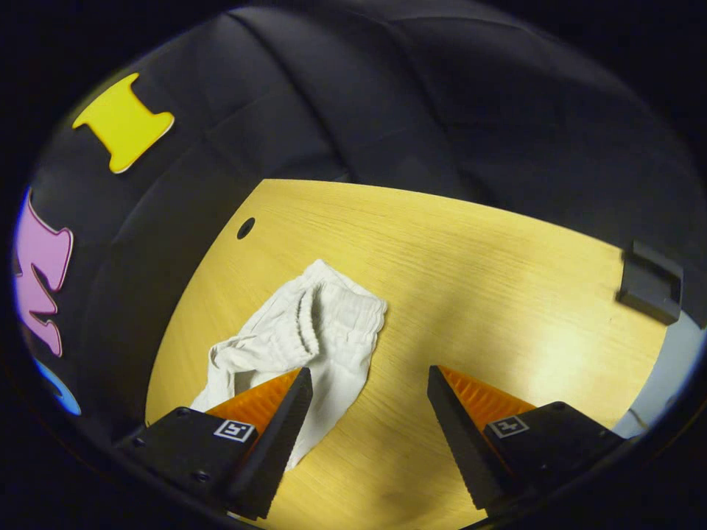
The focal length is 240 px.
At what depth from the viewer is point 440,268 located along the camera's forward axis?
20.5 centimetres

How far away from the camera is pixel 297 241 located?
0.333 metres

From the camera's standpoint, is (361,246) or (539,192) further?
(539,192)

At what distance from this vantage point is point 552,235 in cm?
15.9

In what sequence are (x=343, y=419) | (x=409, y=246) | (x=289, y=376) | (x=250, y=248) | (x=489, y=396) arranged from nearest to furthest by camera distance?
1. (x=489, y=396)
2. (x=289, y=376)
3. (x=343, y=419)
4. (x=409, y=246)
5. (x=250, y=248)

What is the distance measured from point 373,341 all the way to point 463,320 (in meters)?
0.079

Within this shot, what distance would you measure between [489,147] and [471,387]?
56.1cm

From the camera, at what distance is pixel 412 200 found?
0.269 m

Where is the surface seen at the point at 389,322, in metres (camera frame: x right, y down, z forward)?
(0.032, 0.058, 0.200)

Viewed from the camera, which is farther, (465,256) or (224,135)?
(224,135)

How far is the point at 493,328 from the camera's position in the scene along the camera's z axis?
5.99 inches

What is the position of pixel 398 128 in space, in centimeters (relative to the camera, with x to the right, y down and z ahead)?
(10.3, -37.0, 46.7)

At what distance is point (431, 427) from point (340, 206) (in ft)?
1.046

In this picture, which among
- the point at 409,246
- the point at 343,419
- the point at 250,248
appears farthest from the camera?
the point at 250,248

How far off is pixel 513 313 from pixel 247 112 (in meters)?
0.659

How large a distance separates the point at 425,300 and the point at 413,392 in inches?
3.53

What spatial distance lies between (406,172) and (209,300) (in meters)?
0.568

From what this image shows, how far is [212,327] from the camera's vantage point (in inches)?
12.84

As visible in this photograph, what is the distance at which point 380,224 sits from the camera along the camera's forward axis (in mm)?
273

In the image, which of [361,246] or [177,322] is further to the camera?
[177,322]

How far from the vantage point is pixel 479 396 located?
0.085 m

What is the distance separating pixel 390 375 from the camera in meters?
0.172

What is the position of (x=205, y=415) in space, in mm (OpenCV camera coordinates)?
(-61, 68, 61)
